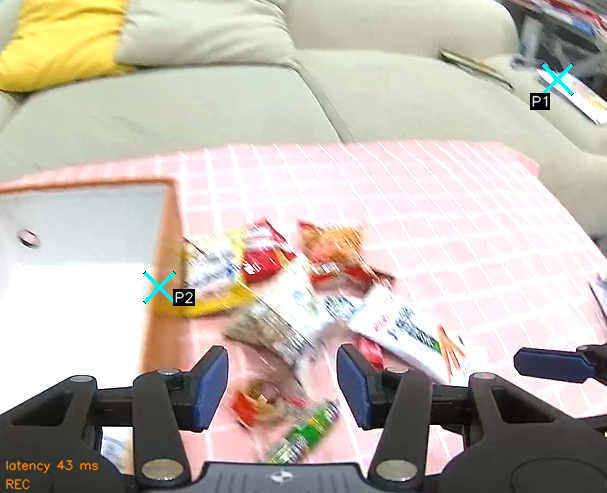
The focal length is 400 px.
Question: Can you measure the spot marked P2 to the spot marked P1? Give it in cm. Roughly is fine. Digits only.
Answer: 139

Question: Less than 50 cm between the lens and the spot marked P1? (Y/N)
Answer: N

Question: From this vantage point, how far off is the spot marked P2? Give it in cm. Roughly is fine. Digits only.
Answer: 26

